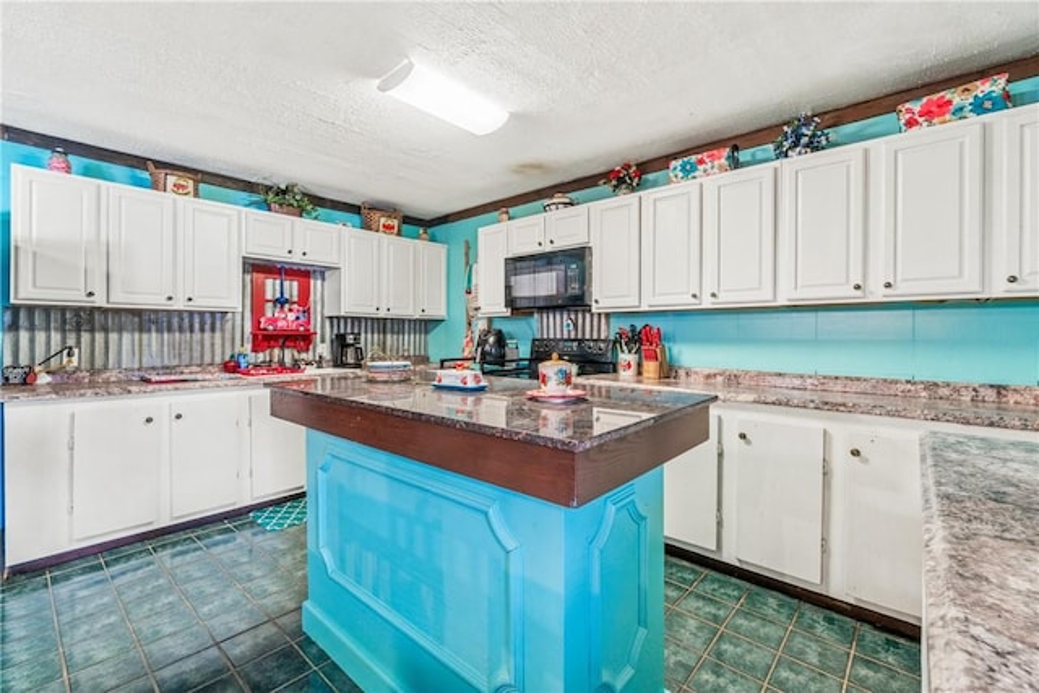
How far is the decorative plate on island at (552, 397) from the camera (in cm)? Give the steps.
Opposite edges: (525, 396), (586, 396)
True span ≈ 19.4 cm
Span in pixels = 586 - 525 = 61 px
Focal length ≈ 470 px
Distance from the camera = focal length · true span / span in pixels = 470 · 19.4 / 61 = 149.5 cm
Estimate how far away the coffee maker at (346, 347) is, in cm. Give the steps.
Opposite edges: (348, 332), (348, 367)
True span ≈ 32.3 cm
Span in pixels = 367 - 332 = 35 px
Distance from the camera = focal length · true span / span in pixels = 470 · 32.3 / 35 = 433.7 cm
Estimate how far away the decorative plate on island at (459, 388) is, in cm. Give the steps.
Opposite edges: (433, 387), (487, 388)
True span ≈ 20.5 cm
Span in pixels = √((487 - 433)² + (388 - 387)²) = 54 px
Distance from the camera = focal length · true span / span in pixels = 470 · 20.5 / 54 = 178.4 cm
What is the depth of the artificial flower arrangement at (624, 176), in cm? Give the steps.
Opposite edges: (602, 178), (642, 178)
True span ≈ 28.0 cm
Span in pixels = 642 - 602 = 40 px
Distance from the camera = focal length · true span / span in pixels = 470 · 28.0 / 40 = 329.0 cm
